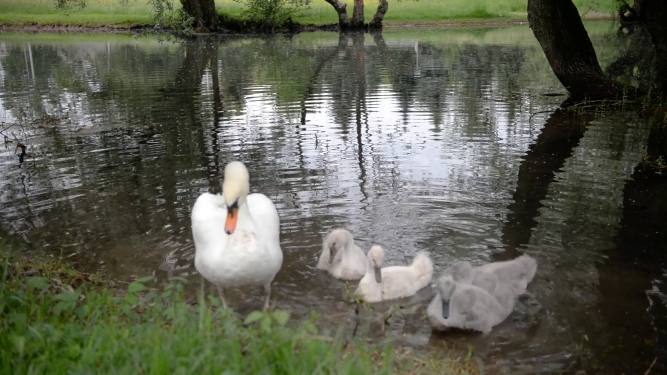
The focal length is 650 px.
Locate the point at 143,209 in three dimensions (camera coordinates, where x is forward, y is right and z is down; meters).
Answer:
(8.16, -2.38, 0.28)

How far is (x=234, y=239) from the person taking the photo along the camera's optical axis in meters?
5.13

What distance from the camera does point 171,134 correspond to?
12180 millimetres

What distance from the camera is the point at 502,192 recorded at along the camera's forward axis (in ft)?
28.4

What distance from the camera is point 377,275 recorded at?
19.9ft

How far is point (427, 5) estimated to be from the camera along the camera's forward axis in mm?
51500

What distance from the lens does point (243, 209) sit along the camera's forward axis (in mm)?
5242

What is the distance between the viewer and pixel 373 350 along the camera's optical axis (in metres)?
3.94

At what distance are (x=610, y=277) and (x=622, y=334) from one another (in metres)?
1.06

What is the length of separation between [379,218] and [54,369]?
4975 mm

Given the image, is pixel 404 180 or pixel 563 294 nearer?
pixel 563 294

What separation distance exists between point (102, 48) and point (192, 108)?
66.8 feet

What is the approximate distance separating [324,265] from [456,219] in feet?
6.41

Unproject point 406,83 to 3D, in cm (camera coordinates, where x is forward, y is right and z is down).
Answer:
(1822, 205, -293)

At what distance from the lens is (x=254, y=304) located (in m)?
6.04

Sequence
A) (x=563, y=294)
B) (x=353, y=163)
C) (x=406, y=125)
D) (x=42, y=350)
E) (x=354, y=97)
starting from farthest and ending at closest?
(x=354, y=97)
(x=406, y=125)
(x=353, y=163)
(x=563, y=294)
(x=42, y=350)

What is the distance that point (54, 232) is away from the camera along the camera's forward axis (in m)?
7.47

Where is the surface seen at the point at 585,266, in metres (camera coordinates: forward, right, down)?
(6.49, 2.52, 0.79)

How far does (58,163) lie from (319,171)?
4188 millimetres

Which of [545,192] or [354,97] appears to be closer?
[545,192]

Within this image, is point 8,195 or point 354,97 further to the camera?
point 354,97

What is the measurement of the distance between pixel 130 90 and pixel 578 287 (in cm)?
1454

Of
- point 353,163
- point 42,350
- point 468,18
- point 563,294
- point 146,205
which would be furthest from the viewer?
point 468,18
